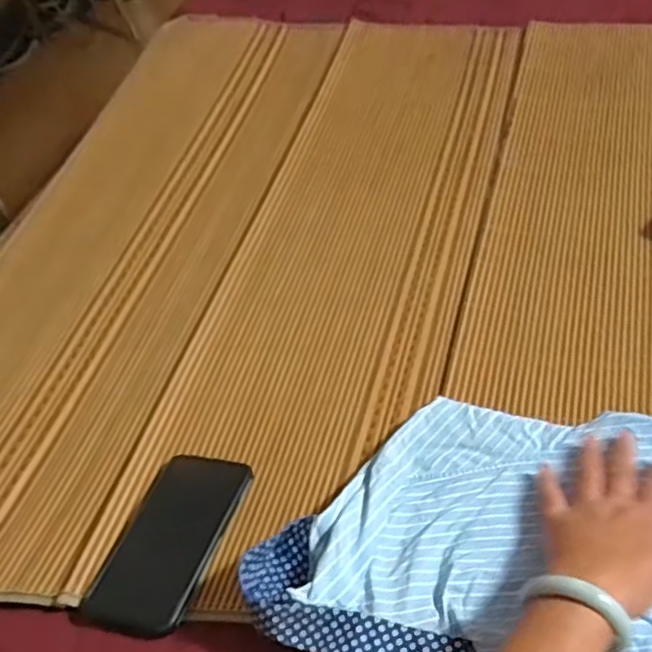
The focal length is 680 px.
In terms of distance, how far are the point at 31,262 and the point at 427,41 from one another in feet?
2.13

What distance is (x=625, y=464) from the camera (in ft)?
1.62

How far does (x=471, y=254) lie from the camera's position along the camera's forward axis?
77.1 centimetres

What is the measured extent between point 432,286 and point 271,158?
1.056 feet

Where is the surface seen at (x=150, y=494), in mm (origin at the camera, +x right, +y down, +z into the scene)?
(-148, 150, 612)

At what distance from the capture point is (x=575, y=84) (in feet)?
3.31

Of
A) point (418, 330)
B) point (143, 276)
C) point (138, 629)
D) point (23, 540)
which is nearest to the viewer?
point (138, 629)

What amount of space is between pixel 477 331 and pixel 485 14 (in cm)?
71.4

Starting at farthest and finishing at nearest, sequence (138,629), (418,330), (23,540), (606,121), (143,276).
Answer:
(606,121), (143,276), (418,330), (23,540), (138,629)

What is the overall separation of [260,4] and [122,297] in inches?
27.69

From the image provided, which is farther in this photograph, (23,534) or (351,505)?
(23,534)

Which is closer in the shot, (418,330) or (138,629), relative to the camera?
(138,629)

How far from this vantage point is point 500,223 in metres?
0.81

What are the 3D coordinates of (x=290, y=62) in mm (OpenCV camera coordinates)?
(-33, -357, 1138)

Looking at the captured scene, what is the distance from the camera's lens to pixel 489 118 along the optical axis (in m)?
0.98

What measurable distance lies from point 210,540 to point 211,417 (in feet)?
0.46

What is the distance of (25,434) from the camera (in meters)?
0.69

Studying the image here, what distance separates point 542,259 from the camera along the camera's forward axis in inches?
29.85

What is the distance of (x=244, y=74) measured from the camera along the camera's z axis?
1120 millimetres

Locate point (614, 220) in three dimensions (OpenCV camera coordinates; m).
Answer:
(0.332, -0.119, 0.784)

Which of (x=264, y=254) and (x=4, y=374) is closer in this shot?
(x=4, y=374)

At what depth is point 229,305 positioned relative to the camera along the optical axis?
0.78 m

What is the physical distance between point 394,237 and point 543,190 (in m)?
0.20
